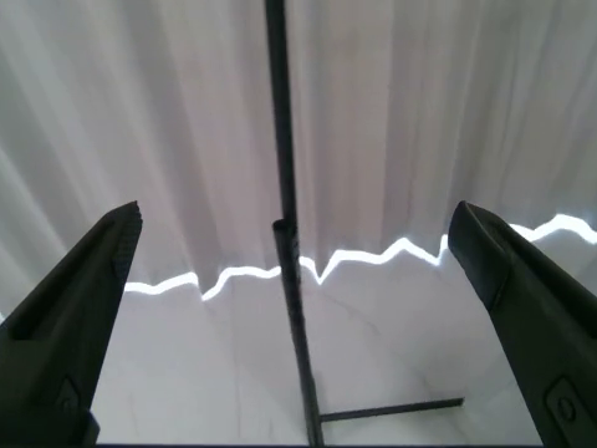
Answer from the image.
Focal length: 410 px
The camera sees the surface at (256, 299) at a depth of 138 cm.
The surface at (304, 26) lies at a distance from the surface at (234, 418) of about 104 cm.
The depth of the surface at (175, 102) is 106 cm.
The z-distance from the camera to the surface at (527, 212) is 150 cm.
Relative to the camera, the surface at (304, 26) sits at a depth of 98 cm.
